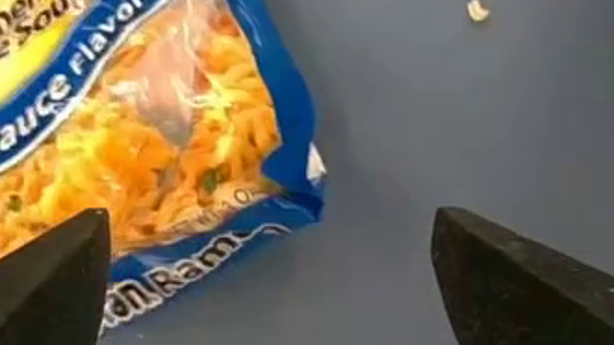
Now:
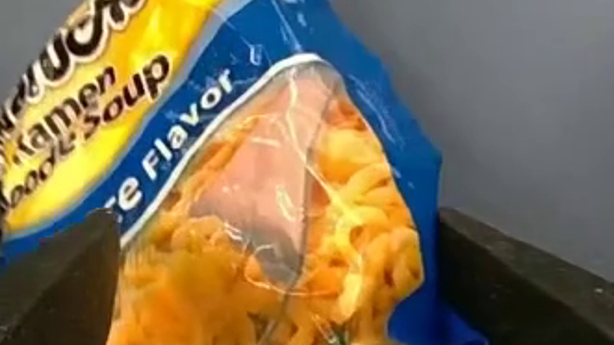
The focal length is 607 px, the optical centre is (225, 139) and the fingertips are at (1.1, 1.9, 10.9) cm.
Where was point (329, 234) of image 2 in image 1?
[210, 109]
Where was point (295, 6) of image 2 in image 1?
out of view
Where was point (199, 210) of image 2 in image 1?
[116, 97]
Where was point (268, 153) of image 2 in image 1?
[168, 53]
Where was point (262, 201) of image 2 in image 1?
[164, 89]
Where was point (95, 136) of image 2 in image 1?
[27, 43]
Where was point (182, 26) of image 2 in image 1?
out of view
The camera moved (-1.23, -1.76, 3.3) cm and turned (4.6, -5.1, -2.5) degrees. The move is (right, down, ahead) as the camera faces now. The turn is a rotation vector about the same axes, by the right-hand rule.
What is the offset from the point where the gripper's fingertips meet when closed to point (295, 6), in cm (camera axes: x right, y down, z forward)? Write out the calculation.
Same point in image 1: out of view, so can't triangulate
Depth ≈ 12.3 cm
Right of the camera = (x - centre x) * depth / focal length = (295 - 225) * 12.3 / 607 = 1.4 cm
Down from the camera = (y - centre y) * depth / focal length = (6 - 139) * 12.3 / 607 = -2.7 cm
From the fingertips = (right, down, depth) - fingertips = (1.4, -2.7, 12.3) - (1.1, 1.9, 10.9) = (0.3, -4.6, 1.4) cm
If I closed now, would that point be between the fingertips? no
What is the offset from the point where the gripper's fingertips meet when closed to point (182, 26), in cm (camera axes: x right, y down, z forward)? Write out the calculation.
Same point in image 1: out of view, so can't triangulate
Depth ≈ 12.8 cm
Right of the camera = (x - centre x) * depth / focal length = (182 - 225) * 12.8 / 607 = -0.9 cm
Down from the camera = (y - centre y) * depth / focal length = (26 - 139) * 12.8 / 607 = -2.4 cm
From the fingertips = (right, down, depth) - fingertips = (-0.9, -2.4, 12.8) - (1.1, 1.9, 10.9) = (-2.0, -4.3, 1.9) cm
If I closed now, would that point be between the fingertips? no
